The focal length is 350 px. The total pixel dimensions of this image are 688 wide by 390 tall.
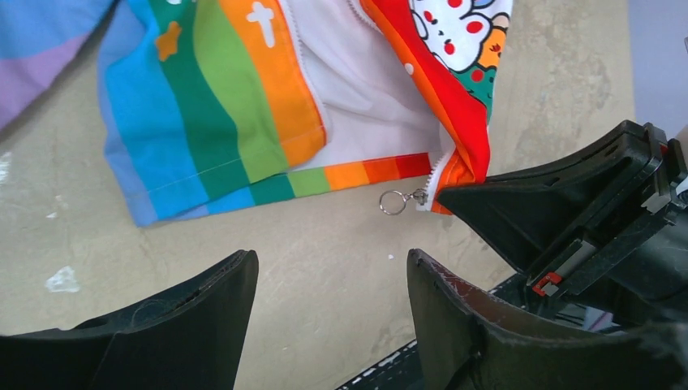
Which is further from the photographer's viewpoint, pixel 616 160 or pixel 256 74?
pixel 256 74

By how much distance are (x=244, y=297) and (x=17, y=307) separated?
18.1 centimetres

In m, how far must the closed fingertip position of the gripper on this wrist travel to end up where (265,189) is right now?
0.142

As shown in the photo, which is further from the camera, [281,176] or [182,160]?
[281,176]

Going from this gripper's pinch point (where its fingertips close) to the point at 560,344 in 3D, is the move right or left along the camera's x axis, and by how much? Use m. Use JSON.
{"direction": "right", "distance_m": 0.034}

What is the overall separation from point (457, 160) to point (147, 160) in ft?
0.692

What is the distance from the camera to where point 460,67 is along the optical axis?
292mm

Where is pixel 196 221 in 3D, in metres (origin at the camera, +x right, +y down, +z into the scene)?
(-0.111, 0.017, 0.253)

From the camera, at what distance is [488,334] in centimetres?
6.5

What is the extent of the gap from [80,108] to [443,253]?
335 millimetres

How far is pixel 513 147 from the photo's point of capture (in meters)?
0.424

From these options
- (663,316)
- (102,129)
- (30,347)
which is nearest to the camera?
(30,347)

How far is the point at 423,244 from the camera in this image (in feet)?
1.190

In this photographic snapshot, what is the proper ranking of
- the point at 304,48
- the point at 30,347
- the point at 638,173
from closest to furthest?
the point at 30,347
the point at 638,173
the point at 304,48

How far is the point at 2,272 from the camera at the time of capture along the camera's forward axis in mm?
203

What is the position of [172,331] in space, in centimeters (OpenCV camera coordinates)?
(-3.9, 2.9, 7.5)

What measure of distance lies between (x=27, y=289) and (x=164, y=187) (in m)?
0.098

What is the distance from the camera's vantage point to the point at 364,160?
318 mm

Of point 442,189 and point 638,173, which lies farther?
point 442,189

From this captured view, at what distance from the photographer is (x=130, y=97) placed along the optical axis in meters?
0.196

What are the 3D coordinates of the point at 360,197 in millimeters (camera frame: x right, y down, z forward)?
(10, -1, 321)

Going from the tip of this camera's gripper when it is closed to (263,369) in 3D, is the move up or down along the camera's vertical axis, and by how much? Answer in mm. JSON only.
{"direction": "down", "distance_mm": 116}

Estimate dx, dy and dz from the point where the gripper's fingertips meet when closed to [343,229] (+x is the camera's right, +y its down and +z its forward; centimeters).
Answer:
(0.3, 0.3, 16.6)

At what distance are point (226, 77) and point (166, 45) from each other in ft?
0.151

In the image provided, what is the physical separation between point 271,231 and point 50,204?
0.141 m

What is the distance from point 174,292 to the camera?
0.093 metres

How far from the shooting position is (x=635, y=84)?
569 millimetres
